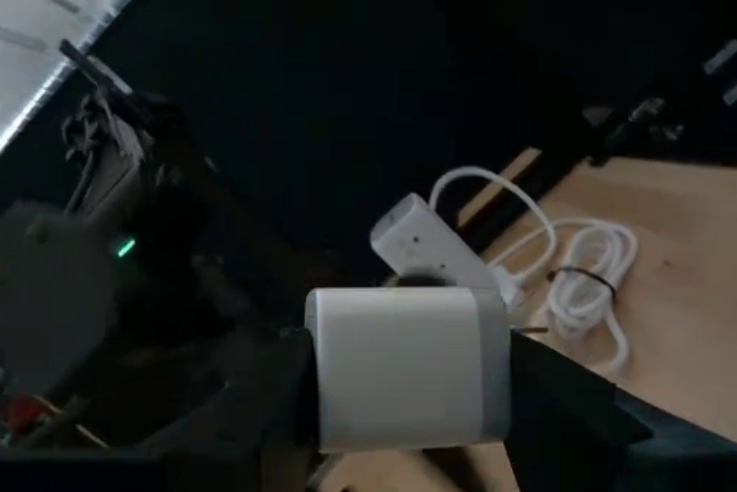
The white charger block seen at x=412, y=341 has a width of 3.6 cm.
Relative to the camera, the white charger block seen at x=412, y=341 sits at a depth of 8.9 cm.
